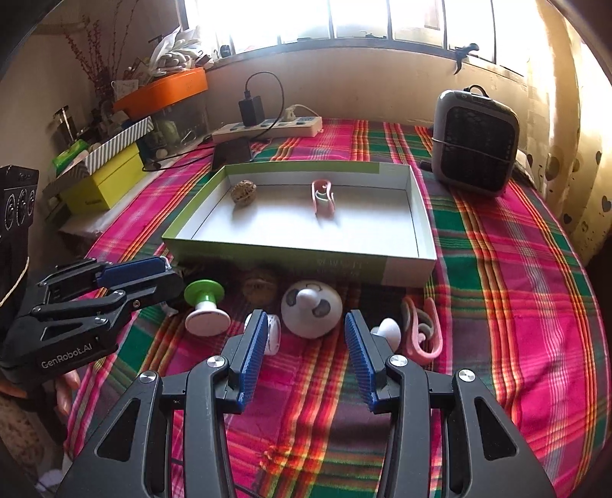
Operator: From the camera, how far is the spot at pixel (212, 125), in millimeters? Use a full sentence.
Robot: Looking through the camera, the spot at pixel (212, 125) is about 608mm away.
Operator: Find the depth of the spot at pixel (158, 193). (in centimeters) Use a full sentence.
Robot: The distance from the camera to the spot at pixel (158, 193) is 35.5cm.
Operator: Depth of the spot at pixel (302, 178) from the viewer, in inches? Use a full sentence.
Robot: The z-distance from the camera to the spot at pixel (302, 178) is 11.1in.
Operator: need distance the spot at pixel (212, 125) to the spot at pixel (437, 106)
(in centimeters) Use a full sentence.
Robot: The distance from the spot at pixel (212, 125) to the spot at pixel (437, 106) is 63.5cm.
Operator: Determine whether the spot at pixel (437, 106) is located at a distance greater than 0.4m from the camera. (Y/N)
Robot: N
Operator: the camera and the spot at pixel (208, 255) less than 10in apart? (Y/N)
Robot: Y
